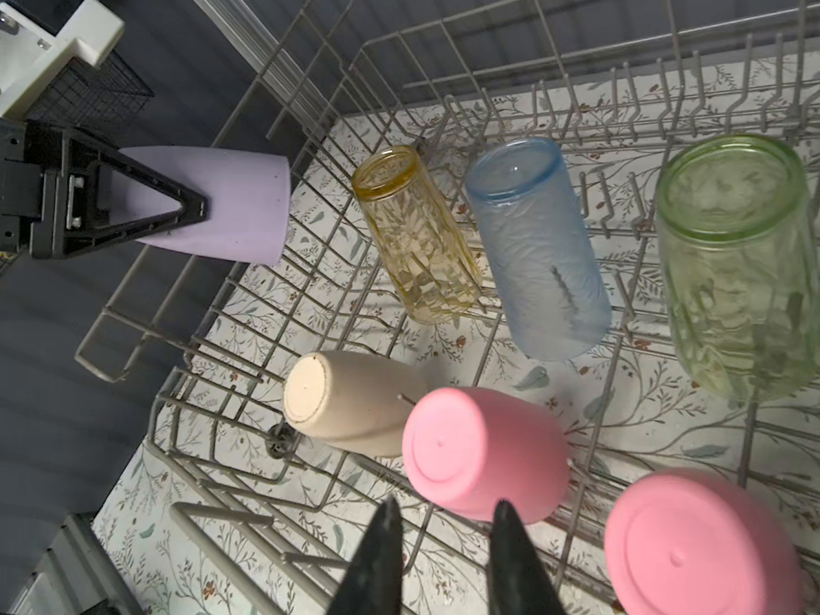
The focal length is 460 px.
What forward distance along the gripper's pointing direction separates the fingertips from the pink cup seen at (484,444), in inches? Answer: Estimated 4.6 inches.
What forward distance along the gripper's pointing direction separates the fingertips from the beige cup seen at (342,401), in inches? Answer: Estimated 7.4 inches.
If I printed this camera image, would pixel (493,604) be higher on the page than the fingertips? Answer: No.
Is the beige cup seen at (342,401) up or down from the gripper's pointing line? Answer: You'd move down.
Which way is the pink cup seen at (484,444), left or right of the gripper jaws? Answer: Should be right.
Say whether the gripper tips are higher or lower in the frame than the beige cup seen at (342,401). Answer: The gripper tips are lower in the frame.
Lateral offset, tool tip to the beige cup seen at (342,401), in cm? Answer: Estimate: 7.7 centimeters left.
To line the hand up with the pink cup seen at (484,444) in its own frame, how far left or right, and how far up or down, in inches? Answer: Move the gripper 0.7 inches right and 4.0 inches down.
